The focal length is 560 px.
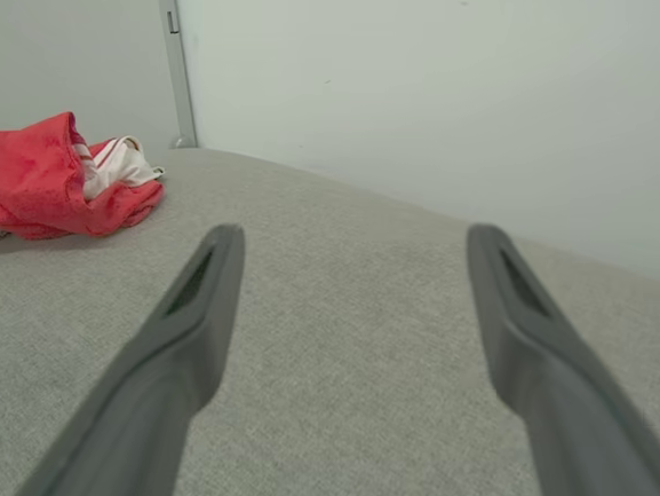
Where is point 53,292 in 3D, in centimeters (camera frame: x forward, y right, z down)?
(37.9, -18.6, 3.0)

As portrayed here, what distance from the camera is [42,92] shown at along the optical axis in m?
0.81

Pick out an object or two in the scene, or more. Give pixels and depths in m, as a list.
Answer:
- garment [36,181]: 0.403 m

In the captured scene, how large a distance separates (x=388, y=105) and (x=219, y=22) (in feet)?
1.13

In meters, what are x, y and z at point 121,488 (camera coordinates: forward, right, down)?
(0.066, -0.024, 0.028)

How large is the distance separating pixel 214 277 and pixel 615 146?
0.56m

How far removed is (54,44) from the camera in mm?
800

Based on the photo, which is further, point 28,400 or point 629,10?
point 629,10

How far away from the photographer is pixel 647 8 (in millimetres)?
481

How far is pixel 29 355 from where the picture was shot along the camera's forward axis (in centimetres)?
32.5

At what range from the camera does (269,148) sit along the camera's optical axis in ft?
2.98

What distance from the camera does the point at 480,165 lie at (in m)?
0.66

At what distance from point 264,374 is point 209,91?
29.73 inches

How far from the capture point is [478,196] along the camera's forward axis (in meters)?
0.68

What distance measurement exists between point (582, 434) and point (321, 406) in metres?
0.23

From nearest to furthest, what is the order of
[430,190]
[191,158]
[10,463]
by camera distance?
[10,463]
[191,158]
[430,190]

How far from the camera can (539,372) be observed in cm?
7.7

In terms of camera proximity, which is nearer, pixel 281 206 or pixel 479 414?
pixel 479 414
